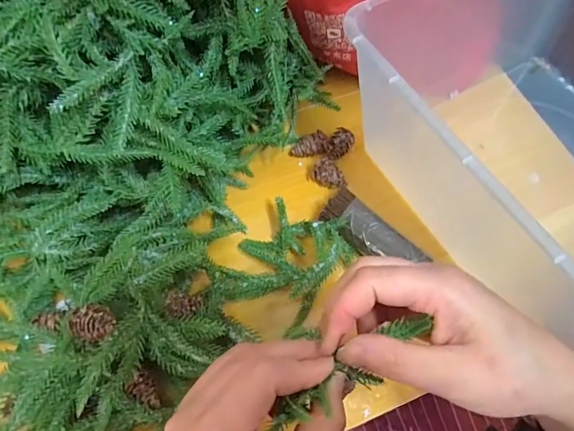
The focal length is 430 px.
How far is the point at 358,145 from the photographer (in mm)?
432

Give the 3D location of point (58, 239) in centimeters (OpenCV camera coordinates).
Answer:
(-16.4, 1.8, 32.0)

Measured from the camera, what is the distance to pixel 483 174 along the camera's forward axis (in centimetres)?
25.3

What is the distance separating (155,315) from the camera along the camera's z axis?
296 mm

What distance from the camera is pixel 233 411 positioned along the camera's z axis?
0.17 m

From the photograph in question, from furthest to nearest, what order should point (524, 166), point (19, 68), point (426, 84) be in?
point (426, 84) → point (524, 166) → point (19, 68)

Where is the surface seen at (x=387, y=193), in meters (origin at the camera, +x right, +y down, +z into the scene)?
(0.098, -0.021, 0.418)

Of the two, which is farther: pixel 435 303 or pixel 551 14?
pixel 551 14

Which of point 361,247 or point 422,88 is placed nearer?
point 361,247

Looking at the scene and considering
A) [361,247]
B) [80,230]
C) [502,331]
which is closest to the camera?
[502,331]

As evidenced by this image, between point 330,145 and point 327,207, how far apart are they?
7.3cm

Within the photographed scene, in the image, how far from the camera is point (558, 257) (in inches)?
8.99

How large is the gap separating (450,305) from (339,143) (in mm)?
252

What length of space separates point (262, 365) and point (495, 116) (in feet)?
1.24

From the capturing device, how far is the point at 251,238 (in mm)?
395

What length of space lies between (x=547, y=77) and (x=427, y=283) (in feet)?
1.32

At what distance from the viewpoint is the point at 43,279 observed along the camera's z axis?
0.32 metres

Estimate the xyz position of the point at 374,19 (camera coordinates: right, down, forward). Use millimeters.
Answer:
(92, -205, 457)

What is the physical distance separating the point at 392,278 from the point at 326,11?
0.842ft

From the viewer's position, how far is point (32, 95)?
12.53 inches

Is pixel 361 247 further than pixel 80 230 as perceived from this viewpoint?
Yes

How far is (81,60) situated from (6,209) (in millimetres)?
155

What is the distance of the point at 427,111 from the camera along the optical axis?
0.900ft
